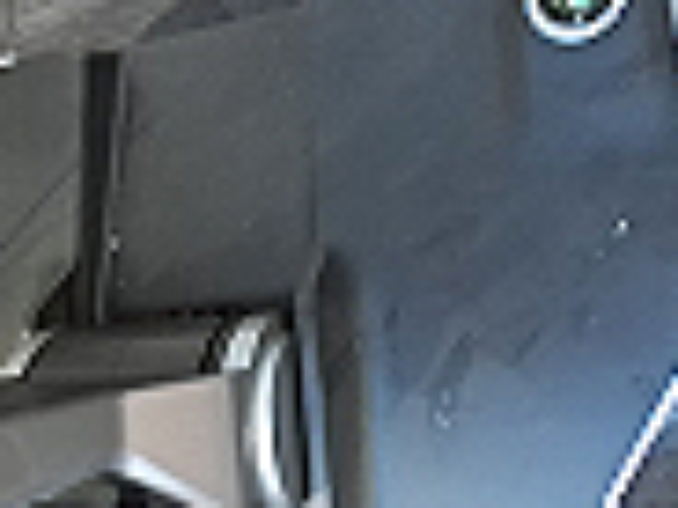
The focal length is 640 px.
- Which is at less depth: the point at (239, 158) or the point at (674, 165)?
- the point at (674, 165)
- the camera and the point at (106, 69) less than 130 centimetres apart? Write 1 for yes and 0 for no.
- 1
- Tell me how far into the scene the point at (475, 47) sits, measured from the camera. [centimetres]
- 42.7 centimetres
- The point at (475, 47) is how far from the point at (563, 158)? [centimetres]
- 9.3 centimetres
